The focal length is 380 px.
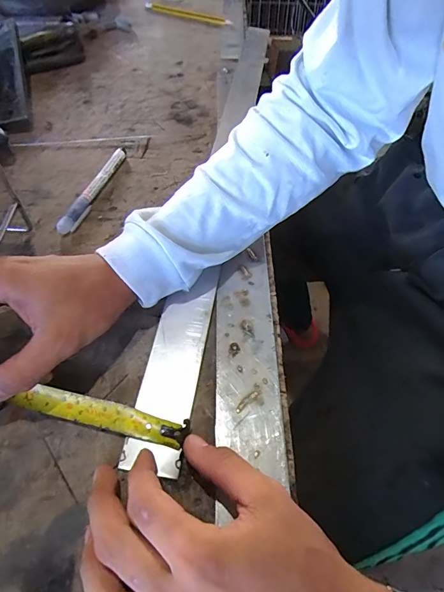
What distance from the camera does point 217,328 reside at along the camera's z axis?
30.7 centimetres

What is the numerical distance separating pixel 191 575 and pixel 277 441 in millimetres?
106

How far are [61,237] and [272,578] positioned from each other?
320 millimetres

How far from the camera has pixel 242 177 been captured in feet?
0.979

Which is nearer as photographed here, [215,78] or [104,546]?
[104,546]

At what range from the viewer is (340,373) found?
1.369 ft

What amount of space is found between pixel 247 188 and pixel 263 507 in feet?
0.727

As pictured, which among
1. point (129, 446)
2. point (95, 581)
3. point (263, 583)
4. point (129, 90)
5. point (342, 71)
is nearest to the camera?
point (263, 583)

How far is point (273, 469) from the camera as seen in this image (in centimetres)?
24.9

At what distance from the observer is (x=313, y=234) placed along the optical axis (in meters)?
0.539

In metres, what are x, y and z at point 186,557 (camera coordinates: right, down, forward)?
(-0.016, 0.120, 0.173)

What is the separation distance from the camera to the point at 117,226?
0.375 metres

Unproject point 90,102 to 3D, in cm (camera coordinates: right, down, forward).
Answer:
(-17.9, -26.5, 51.6)

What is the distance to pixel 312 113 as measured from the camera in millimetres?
299

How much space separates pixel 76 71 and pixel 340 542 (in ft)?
2.264

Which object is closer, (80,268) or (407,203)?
(80,268)

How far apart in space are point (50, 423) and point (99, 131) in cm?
37.0

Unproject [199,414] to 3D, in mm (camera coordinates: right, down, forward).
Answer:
(-16, 85, 268)

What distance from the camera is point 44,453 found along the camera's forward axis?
0.822 ft

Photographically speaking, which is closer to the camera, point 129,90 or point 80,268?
point 80,268

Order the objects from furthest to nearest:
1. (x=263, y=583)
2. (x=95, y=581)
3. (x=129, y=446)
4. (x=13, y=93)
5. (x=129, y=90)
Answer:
(x=129, y=90) > (x=13, y=93) > (x=129, y=446) > (x=95, y=581) > (x=263, y=583)

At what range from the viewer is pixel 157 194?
40.7cm

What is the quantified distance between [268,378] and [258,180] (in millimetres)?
155
